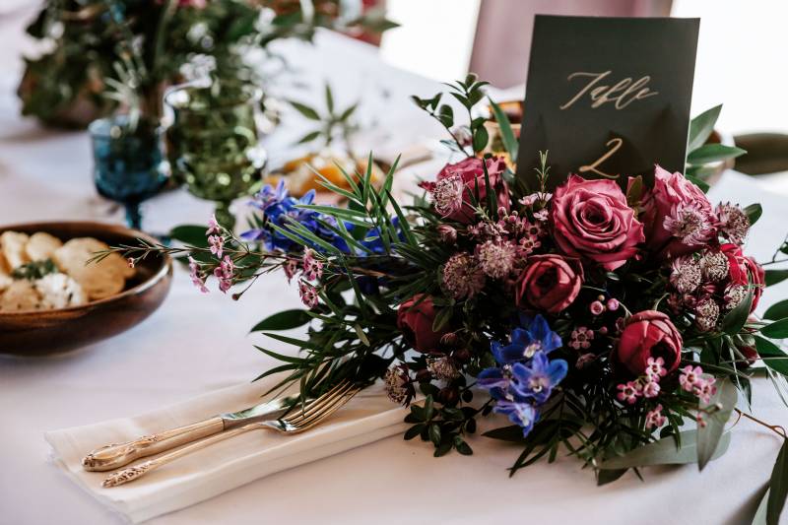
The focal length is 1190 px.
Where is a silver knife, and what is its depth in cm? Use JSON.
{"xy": [182, 435], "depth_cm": 73.9}
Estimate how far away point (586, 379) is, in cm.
75.1
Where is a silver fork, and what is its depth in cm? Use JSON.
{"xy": [279, 426], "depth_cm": 74.9}
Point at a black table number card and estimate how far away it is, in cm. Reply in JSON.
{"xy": [608, 96], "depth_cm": 81.9}
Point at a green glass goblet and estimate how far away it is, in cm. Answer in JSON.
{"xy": [216, 142], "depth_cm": 103.6}
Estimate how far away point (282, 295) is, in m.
0.979
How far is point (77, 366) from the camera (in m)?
0.854
